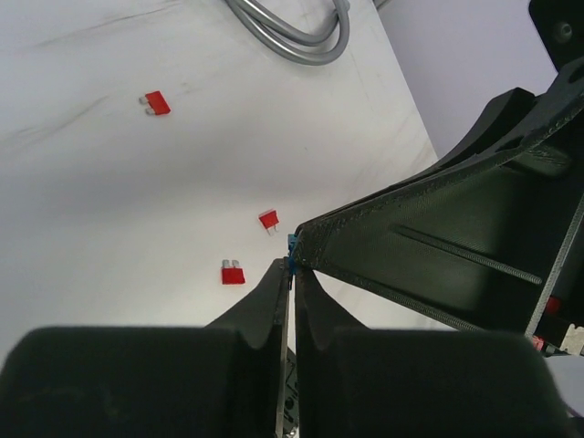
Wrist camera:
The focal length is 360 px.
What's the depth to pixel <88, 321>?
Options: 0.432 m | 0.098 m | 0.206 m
0.206 m
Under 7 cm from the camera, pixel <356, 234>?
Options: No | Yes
No
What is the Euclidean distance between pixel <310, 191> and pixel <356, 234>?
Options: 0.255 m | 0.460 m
0.255 m
